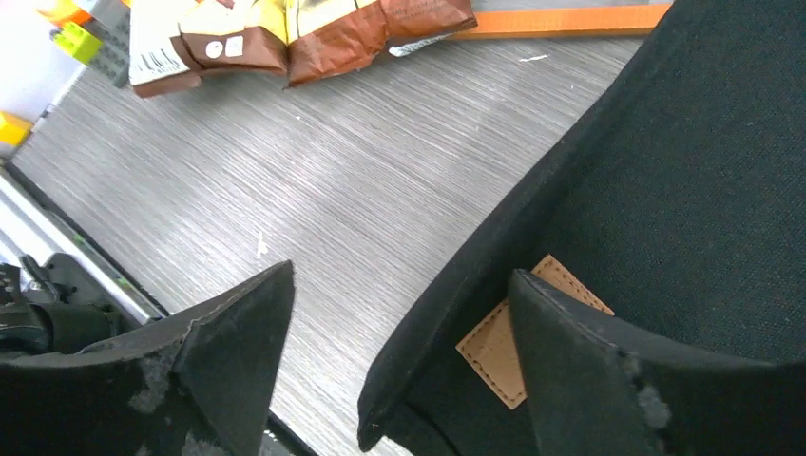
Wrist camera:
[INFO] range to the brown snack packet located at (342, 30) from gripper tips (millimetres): 254
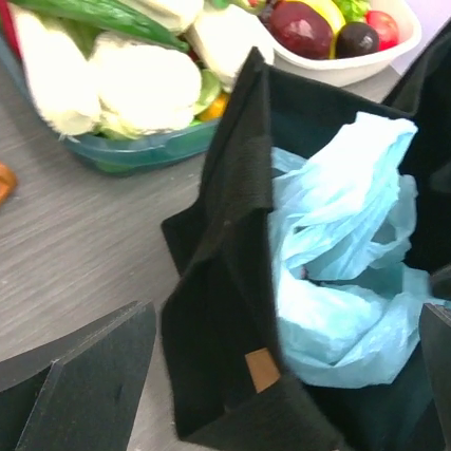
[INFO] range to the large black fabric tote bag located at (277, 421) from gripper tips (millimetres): 78
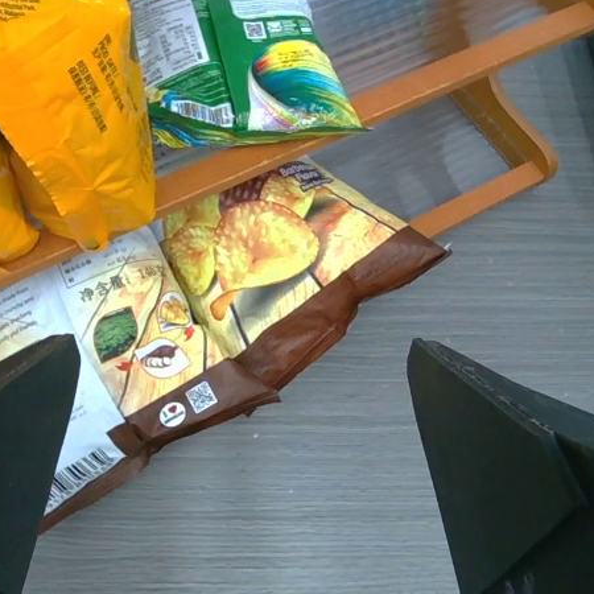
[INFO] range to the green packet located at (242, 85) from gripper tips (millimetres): 206
